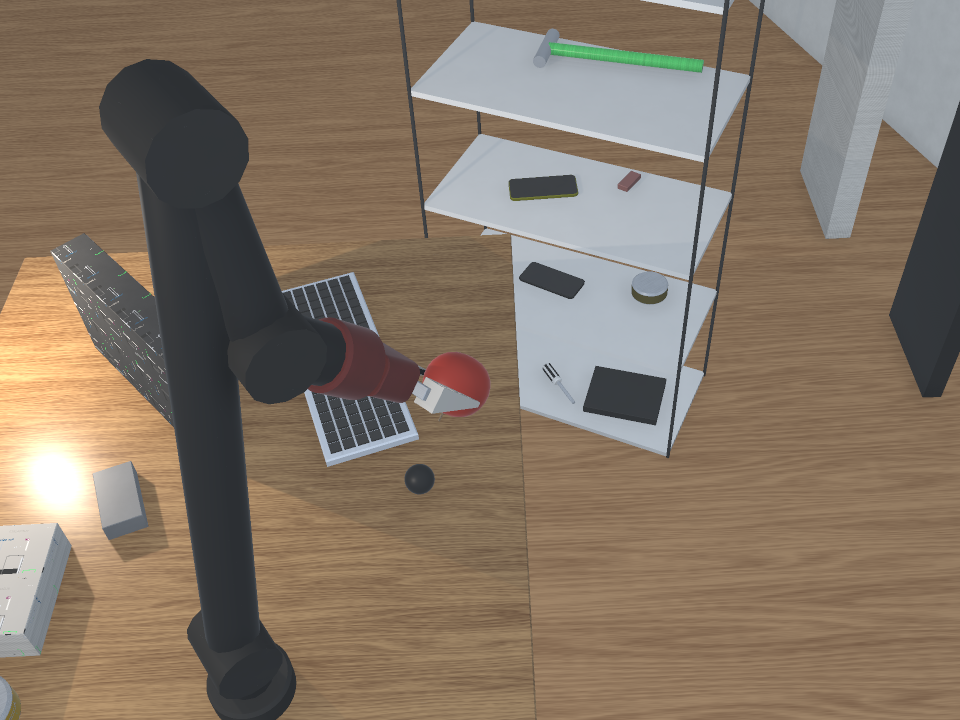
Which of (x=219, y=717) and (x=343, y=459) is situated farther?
(x=343, y=459)

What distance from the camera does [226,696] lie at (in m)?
1.081

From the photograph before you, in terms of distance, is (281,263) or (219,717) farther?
(281,263)

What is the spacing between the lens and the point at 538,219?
221.3cm

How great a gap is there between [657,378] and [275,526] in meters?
1.484

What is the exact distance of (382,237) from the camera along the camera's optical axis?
3.116 meters

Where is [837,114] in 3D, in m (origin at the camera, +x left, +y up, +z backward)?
(-0.985, 0.676, -2.845)

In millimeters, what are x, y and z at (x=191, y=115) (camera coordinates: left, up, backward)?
(184, 156, -660)

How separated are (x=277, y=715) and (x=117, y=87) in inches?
29.07

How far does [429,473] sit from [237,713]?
376 millimetres

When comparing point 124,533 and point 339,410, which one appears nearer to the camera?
point 124,533

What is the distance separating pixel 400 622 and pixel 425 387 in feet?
1.311

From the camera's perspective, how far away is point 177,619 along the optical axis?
4.103ft

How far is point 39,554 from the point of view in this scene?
126.1cm

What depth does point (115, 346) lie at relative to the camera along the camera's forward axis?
1.457 meters

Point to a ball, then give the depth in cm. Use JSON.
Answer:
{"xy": [419, 479], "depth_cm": 133.1}

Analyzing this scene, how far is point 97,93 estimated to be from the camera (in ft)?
12.330

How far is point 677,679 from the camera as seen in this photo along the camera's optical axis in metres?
2.108
